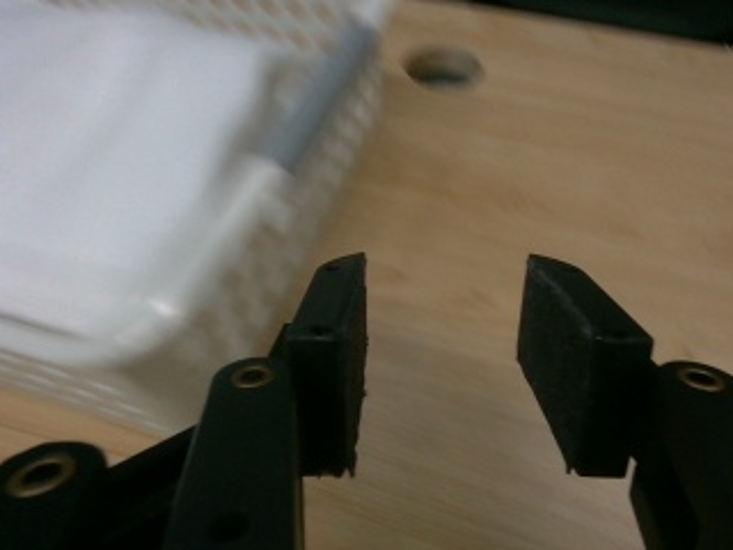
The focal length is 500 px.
The distance between the lens and the point at x=507, y=163 is 253 mm.
Relative to the camera, the point at x=108, y=315 sits at a depth of 204 mm.
Between the point at x=37, y=63 and the point at x=644, y=150, the one that comes first in depth is the point at x=644, y=150.
The point at x=37, y=63 lies at a distance from the point at x=644, y=150 of about 357 mm.
The camera sees the point at x=26, y=152 at a depth of 263 mm.
The depth of the point at x=420, y=120 is 276 mm.
